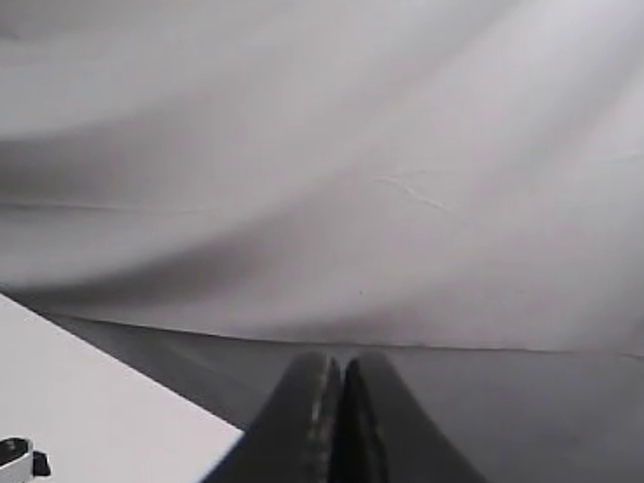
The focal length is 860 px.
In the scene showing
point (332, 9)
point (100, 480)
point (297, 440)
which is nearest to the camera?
point (297, 440)

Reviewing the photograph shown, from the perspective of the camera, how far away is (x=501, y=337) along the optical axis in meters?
1.049

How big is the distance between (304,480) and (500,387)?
1.043m

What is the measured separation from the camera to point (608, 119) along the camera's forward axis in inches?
34.99

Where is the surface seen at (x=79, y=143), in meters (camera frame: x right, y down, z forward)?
(-0.348, -0.141, 1.238)

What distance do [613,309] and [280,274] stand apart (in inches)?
17.16

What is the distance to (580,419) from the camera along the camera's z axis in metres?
1.051

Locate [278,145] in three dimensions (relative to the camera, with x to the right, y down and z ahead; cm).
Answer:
(-5.6, -12.3, 109.2)

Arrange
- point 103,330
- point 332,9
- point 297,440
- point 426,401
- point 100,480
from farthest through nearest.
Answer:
point 103,330, point 426,401, point 332,9, point 100,480, point 297,440

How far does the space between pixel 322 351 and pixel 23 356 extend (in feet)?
1.293

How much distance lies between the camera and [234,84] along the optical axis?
1.086m

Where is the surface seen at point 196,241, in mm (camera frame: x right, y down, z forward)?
(-176, 0, 1203)

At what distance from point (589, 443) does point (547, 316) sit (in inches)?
6.84

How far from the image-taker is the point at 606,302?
0.976 metres

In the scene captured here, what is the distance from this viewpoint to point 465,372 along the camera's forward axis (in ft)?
3.622

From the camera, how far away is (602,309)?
0.980 meters

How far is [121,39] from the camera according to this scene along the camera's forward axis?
3.732 ft

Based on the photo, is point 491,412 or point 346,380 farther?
point 491,412

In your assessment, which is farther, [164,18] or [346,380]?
[164,18]

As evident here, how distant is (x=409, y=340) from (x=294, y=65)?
380mm

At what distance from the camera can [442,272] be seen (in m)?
1.056

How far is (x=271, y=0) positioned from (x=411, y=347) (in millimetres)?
474

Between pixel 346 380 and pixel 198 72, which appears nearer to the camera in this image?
pixel 346 380
